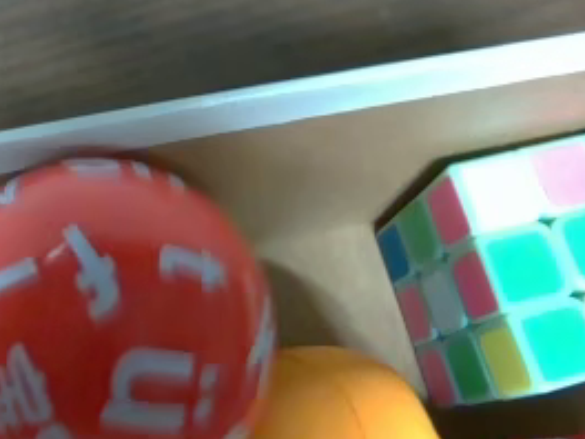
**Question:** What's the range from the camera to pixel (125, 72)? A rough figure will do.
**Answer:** 9 in.

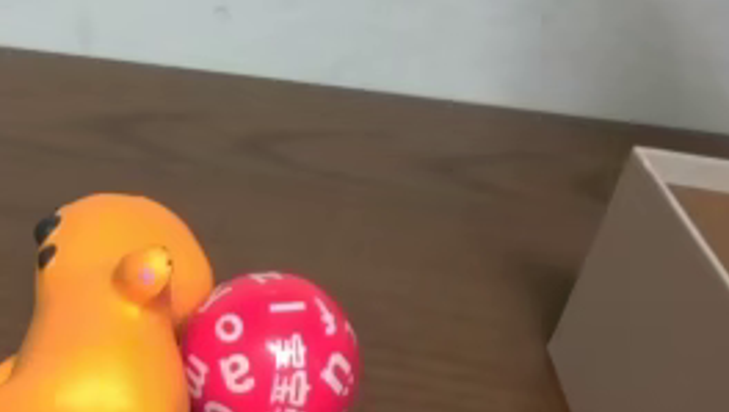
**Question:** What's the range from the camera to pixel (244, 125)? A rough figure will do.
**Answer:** 22 in.

